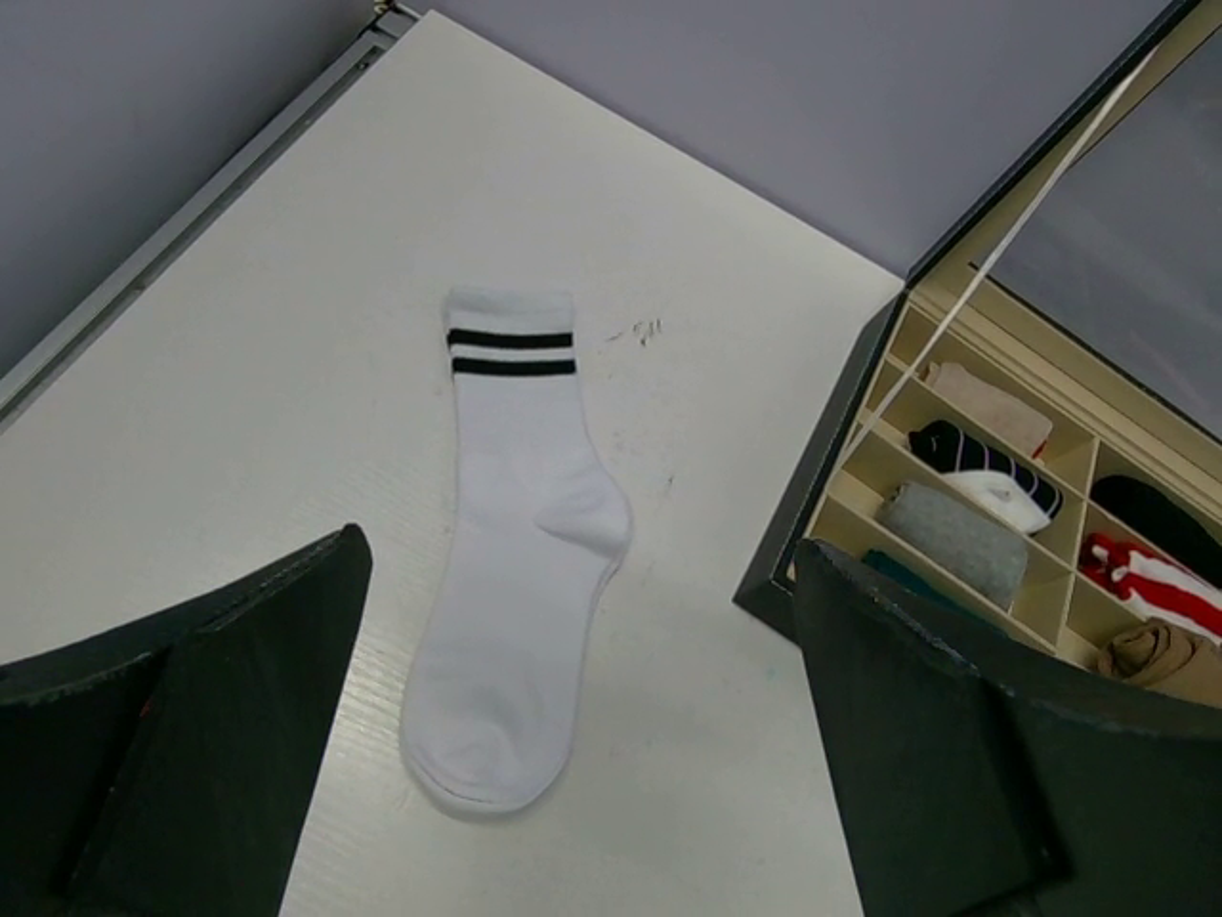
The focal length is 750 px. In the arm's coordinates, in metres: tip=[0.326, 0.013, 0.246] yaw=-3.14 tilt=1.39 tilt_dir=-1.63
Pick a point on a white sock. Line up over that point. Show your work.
White sock: at (518, 595)
Spot straight below the gripper: (430, 725)
Gap right in the picture ≈ 0.036 m
Gap up in the picture ≈ 0.066 m
Picture right, in the arm's axes = (cos(yaw), sin(yaw)) = (cos(-3.14), sin(-3.14)) = (-1.000, -0.002)
Picture up, in the arm's axes = (-sin(yaw), cos(yaw)) = (0.002, -1.000)
Move = gap right * picture right + gap up * picture up = 0.036 * (-1.000, -0.002) + 0.066 * (0.002, -1.000) = (-0.036, -0.066) m
Target = tip + move = (0.326, 0.013) + (-0.036, -0.066) = (0.290, -0.053) m
Length of the move = sqrt((-0.036)^2 + (-0.066)^2) = 0.075 m
Lined up already (within 0.02 m)? 0.075 >= 0.02, so no
